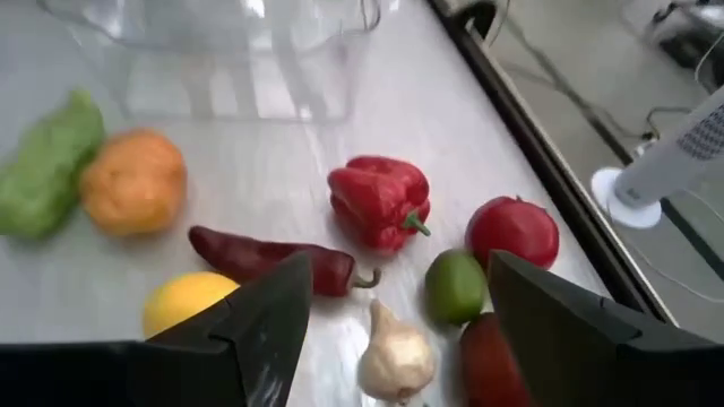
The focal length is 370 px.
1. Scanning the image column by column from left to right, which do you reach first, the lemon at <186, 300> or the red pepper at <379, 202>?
the lemon
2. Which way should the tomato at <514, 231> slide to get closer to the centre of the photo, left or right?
left
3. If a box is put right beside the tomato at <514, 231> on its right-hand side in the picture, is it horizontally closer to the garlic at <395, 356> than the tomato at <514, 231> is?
no
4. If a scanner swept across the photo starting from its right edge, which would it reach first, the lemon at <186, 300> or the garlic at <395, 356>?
the garlic
